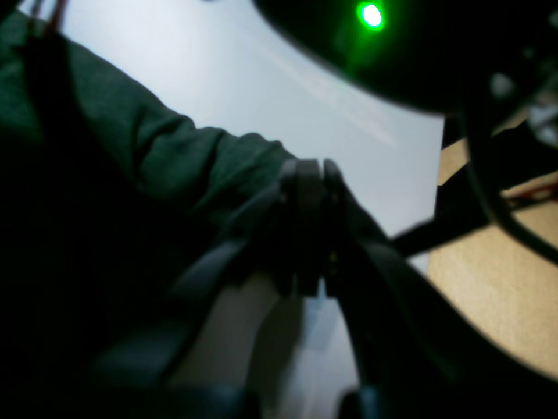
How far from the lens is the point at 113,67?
173mm

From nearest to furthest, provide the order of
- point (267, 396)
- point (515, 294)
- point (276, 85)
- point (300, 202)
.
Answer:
point (300, 202) → point (267, 396) → point (276, 85) → point (515, 294)

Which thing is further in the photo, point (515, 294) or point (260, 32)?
point (515, 294)

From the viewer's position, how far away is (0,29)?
0.166 meters

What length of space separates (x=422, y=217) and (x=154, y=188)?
165mm

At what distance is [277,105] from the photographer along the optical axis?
0.198 meters

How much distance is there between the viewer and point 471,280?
3.553 ft

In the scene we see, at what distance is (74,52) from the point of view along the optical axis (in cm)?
17.0

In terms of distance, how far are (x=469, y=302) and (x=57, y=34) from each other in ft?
4.122

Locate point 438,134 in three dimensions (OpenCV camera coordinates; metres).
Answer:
(0.121, -0.057, 0.230)

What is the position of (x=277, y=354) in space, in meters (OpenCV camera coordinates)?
(0.000, 0.073, 0.158)

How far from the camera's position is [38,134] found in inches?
6.28

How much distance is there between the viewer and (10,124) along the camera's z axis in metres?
0.157

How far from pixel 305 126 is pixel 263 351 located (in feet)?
0.431

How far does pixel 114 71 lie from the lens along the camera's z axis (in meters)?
0.172

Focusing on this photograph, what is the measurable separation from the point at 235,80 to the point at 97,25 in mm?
76

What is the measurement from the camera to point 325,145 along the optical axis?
0.198 meters

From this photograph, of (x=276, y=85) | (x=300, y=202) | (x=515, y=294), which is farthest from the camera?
(x=515, y=294)

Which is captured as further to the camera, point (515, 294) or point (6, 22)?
point (515, 294)

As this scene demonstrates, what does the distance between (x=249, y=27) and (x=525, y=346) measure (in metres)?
1.397

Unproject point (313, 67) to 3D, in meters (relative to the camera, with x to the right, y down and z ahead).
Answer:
(0.024, -0.096, 0.214)

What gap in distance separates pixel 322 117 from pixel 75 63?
0.445 feet

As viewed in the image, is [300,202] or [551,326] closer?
[300,202]
